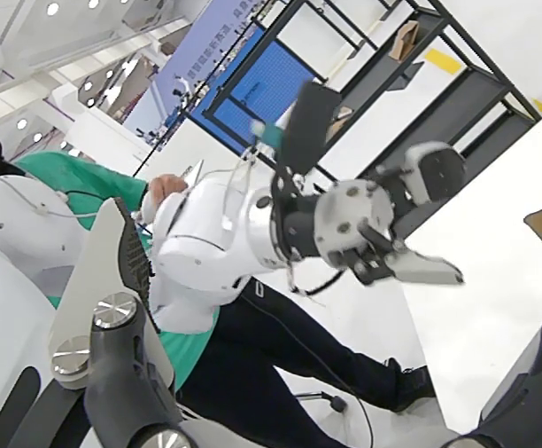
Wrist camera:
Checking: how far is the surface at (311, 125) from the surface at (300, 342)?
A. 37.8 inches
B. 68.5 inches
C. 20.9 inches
A
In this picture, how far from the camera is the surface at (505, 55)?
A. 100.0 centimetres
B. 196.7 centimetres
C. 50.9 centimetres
B
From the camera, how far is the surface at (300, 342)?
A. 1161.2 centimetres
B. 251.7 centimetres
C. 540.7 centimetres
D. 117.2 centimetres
D
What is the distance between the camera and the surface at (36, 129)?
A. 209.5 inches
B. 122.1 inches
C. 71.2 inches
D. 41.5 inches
A
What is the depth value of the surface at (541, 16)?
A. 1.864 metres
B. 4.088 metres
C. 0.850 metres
A
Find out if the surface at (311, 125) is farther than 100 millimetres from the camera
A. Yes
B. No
A
